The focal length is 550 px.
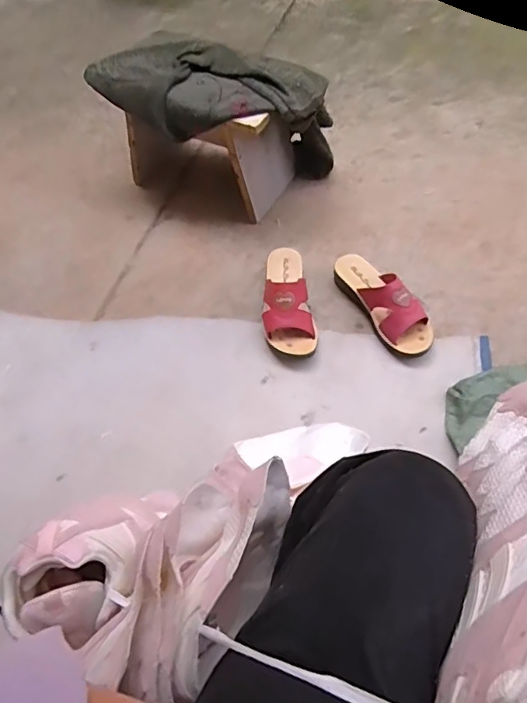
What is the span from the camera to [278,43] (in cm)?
146.3

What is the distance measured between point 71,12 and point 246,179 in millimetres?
969

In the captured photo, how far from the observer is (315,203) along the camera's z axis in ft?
3.631

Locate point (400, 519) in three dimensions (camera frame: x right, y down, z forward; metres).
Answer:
(0.086, 0.105, 0.342)

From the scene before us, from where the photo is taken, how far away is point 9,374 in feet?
3.020

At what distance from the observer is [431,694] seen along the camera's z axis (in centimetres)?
32.1

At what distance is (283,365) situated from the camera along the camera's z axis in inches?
35.39

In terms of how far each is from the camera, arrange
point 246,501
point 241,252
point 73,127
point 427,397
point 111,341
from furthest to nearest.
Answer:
point 73,127
point 241,252
point 111,341
point 427,397
point 246,501

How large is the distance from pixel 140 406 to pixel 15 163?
76.4cm

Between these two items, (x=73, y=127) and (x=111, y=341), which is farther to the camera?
(x=73, y=127)

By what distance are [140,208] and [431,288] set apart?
0.595 meters

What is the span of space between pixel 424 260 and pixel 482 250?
0.117 m

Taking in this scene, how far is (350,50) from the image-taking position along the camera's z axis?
145.0 centimetres

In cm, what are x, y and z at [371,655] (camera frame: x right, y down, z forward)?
(6.1, 17.3, 31.2)

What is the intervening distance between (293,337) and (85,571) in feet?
1.597

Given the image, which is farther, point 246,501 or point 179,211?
point 179,211

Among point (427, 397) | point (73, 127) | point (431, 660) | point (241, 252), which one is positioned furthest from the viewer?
point (73, 127)

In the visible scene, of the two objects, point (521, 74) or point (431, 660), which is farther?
point (521, 74)

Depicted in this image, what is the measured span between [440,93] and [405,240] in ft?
1.603

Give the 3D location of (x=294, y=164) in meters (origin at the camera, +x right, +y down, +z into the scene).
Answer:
(0.065, -0.388, 1.134)

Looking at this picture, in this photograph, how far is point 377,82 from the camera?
53.47 inches

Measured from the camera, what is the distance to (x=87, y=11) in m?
1.515

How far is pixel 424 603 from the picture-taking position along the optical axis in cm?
33.3
